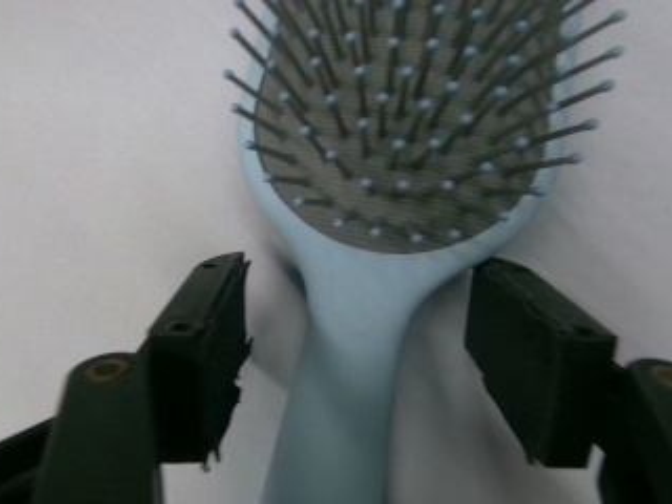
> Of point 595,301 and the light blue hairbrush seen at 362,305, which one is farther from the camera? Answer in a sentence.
Of the light blue hairbrush seen at 362,305 and point 595,301, the one with the larger depth is point 595,301.
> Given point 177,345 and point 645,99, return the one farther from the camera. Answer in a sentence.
In this photo, of point 177,345 and point 645,99, the more distant one is point 645,99.
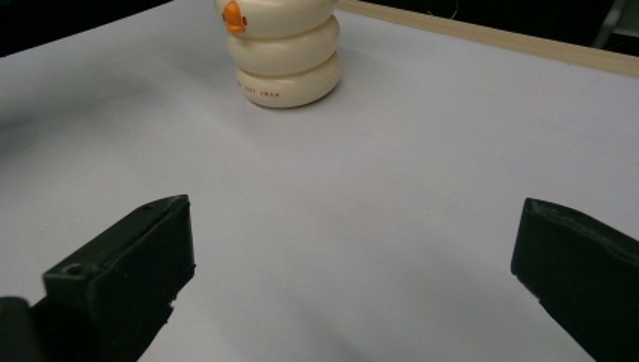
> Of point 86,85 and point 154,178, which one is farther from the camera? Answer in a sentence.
Of point 154,178 and point 86,85, the one with the larger depth is point 86,85.
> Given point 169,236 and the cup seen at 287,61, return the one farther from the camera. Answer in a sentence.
In this photo, of point 169,236 and the cup seen at 287,61, the more distant one is the cup seen at 287,61.
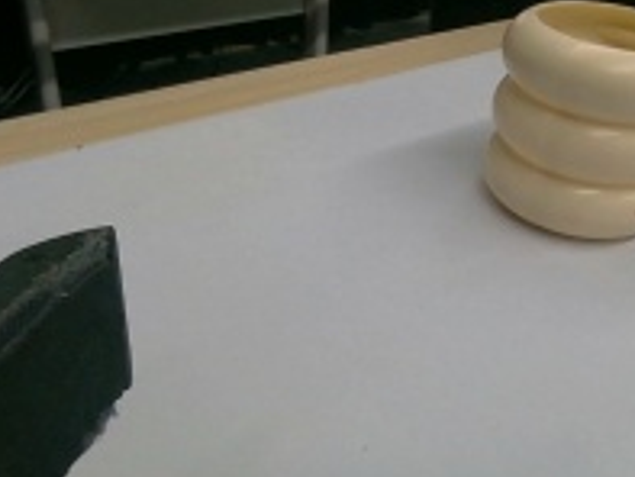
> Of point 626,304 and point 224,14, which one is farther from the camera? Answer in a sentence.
Of point 224,14 and point 626,304, the one with the larger depth is point 224,14.
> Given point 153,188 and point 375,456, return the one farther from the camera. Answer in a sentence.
In this photo, of point 153,188 and point 375,456, the more distant one is point 153,188.
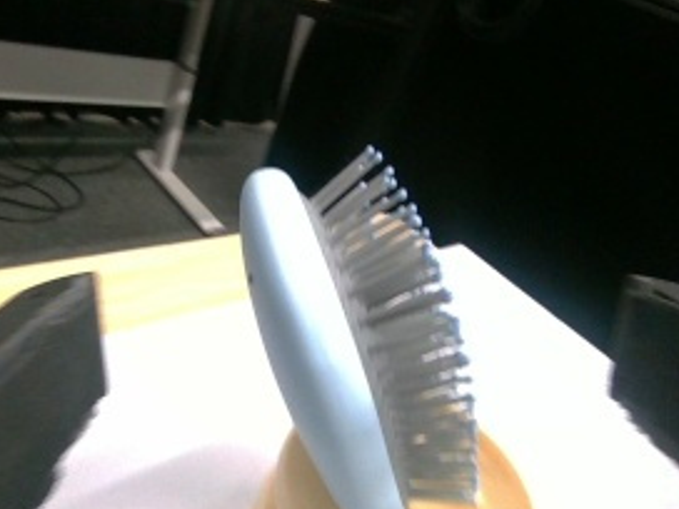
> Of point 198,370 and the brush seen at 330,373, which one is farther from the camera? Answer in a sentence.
Of the brush seen at 330,373 and point 198,370, the one with the larger depth is point 198,370.
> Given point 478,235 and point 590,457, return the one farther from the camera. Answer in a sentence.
In this photo, of point 478,235 and point 590,457, the more distant one is point 478,235.
